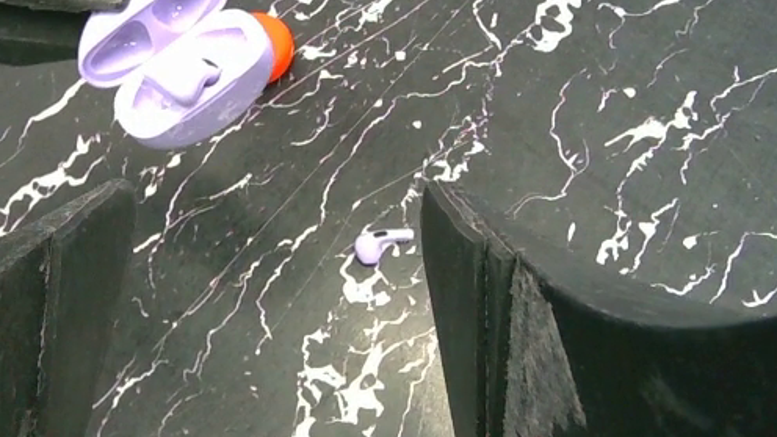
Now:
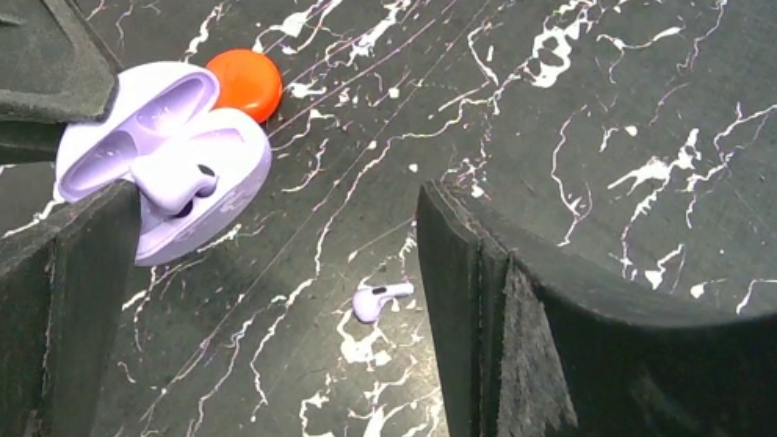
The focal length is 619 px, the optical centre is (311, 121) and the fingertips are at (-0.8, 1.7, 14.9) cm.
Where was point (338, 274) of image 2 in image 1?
[342, 220]
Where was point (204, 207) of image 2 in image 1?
[208, 95]
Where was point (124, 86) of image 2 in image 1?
out of view
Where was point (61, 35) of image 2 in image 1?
out of view
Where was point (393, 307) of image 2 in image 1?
[394, 252]
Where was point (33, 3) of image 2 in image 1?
out of view
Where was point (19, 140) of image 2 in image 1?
[49, 36]
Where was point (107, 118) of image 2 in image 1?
[125, 7]
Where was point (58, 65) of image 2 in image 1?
out of view
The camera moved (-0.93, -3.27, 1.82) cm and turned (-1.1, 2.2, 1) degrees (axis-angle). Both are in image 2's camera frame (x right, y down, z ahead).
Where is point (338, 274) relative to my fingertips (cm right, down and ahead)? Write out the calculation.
In image 1: (342, 220)
Lens distortion: small
Corrected for the turn = (342, 220) rotated by (1.1, -2.2, -1) degrees = (320, 207)
Disparity in y = 207 - 274 = -67 px
Pixels from centre = 207 - 121 = 86 px
Depth = (focal length * move down - pixels from centre * move ahead) / disparity = (619 * (-3.27) - 86 * 1.82) / (-67) = (-2024.13 - 156.52) / (-67) = -2180.65 / (-67) = 32.5 cm
Right of the camera = (x - centre x) * depth / focal length = (338 - 311) * 32.5 / 619 = 1.4 cm
Down from the camera = (y - centre y) * depth / focal length = (274 - 121) * 32.5 / 619 = 8.0 cm
Offset = (right, down, depth) - fingertips = (1.4, 8.0, 32.5) - (-0.8, 1.7, 14.9) = (2.2, 6.3, 17.6) cm
Between the fingers? no
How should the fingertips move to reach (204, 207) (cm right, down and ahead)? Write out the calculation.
In image 1: (208, 95)
Lens distortion: small
Corrected for the turn = (208, 95) rotated by (1.1, -2.2, -1) degrees = (183, 85)
Disparity in y = 85 - 207 = -122 px
Pixels from centre = 85 - 121 = -36 px
Depth = (focal length * move down - pixels from centre * move ahead) / disparity = (619 * (-3.27) - (-36) * 1.82) / (-122) = (-2024.13 - (-65.52)) / (-122) = -1958.61 / (-122) = 16.1 cm
Right of the camera = (x - centre x) * depth / focal length = (204 - 311) * 16.1 / 619 = -2.8 cm
Down from the camera = (y - centre y) * depth / focal length = (207 - 121) * 16.1 / 619 = 2.2 cm
Offset = (right, down, depth) - fingertips = (-2.8, 2.2, 16.1) - (-0.8, 1.7, 14.9) = (-2.0, 0.5, 1.2) cm
Between the fingers? maybe
